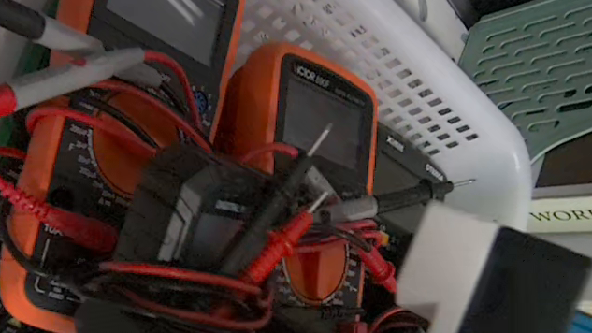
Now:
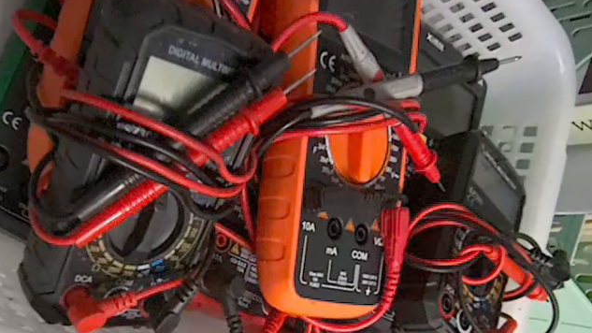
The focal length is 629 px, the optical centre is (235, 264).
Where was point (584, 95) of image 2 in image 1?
[540, 190]
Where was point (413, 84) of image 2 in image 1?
[369, 206]
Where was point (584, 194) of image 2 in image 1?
hidden
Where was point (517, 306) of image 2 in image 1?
out of view
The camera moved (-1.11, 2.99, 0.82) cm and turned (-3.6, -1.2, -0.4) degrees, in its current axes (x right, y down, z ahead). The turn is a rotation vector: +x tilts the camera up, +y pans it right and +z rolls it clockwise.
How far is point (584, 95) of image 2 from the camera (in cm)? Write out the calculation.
Same point in image 1: (540, 190)
Lens distortion: small, but non-square pixels can throw off triangulation
Depth ≈ 40.1 cm
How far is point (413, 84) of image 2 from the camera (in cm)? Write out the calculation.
Same point in image 1: (369, 206)
Lens distortion: small, but non-square pixels can throw off triangulation
Depth ≈ 28.1 cm
